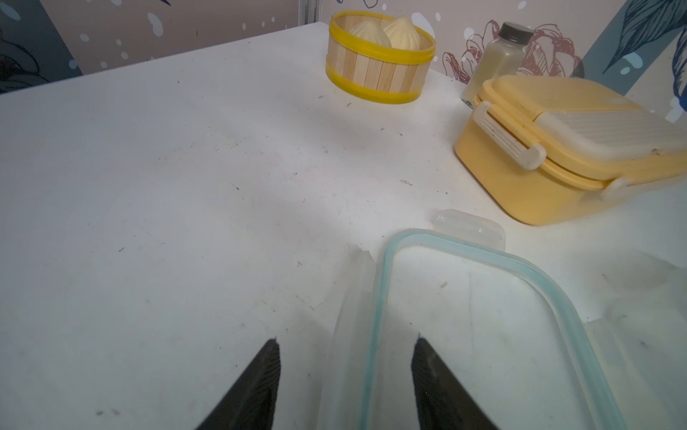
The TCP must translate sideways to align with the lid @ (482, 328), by 4 inches right.
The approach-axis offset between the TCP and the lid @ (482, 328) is 2 inches.
